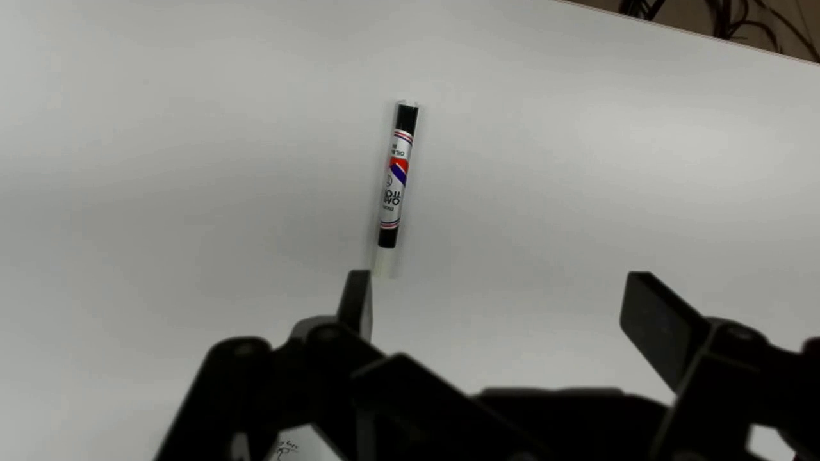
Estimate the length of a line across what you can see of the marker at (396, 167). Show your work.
Actual size ~ 14.5 cm
Endpoints: (380, 275), (407, 102)
Apparent size = sqrt((407 - 380)**2 + (275 - 102)**2) = 175 px
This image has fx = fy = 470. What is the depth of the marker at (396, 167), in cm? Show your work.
Depth = focal length * actual size / apparent size = 470 * 14.5 / 175 = 38.9 cm
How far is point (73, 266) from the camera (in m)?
0.357
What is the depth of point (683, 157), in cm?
43.7
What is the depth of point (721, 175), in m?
0.449
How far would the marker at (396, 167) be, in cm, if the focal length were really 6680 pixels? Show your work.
Depth = focal length * actual size / apparent size = 6680 * 14.5 / 175 = 553.5 cm
